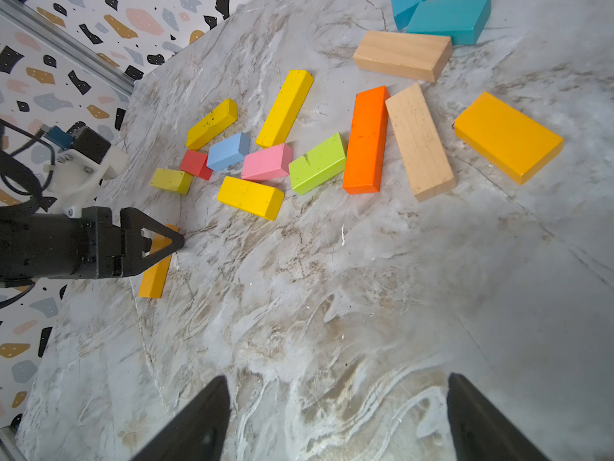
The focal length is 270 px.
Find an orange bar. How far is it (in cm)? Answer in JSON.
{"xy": [362, 181], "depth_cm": 21.6}
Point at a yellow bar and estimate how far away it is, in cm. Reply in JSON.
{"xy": [298, 82], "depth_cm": 29.5}
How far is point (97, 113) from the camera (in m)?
0.64
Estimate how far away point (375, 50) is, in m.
0.25
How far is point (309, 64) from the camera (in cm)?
31.8
